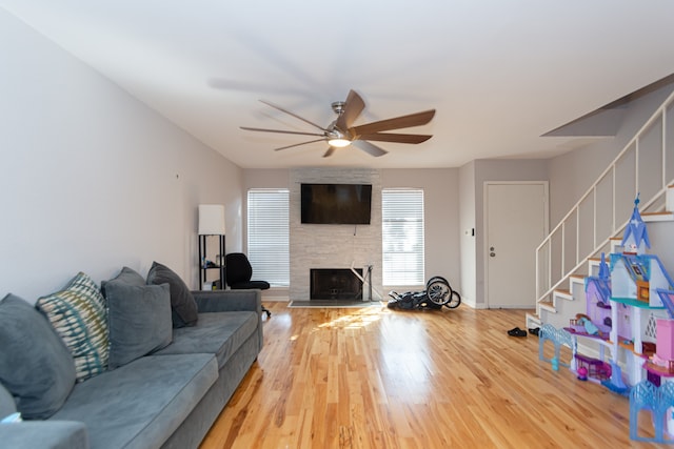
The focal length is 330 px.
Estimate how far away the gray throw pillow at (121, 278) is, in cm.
254.1
